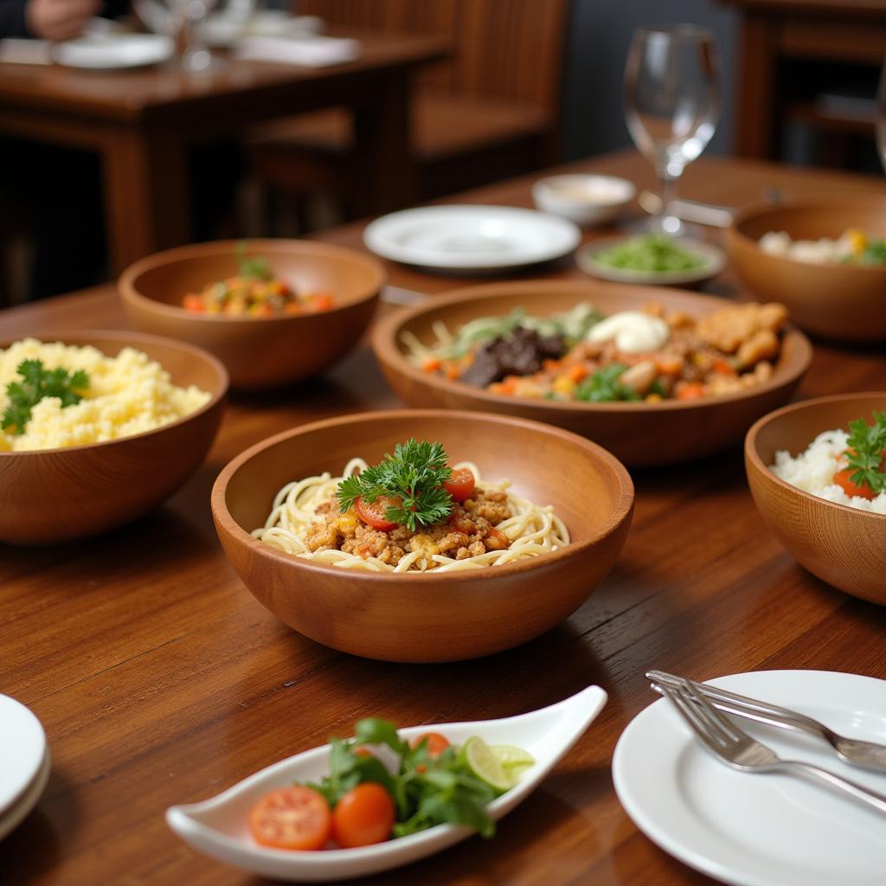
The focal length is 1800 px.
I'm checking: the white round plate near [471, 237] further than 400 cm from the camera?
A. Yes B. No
B. No

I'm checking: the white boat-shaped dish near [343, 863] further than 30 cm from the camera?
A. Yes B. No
A. Yes

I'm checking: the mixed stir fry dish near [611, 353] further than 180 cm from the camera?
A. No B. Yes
A. No

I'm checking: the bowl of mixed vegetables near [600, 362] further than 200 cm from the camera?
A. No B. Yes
A. No

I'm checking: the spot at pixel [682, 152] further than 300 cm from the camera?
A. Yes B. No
B. No

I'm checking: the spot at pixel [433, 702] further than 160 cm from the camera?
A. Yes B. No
B. No

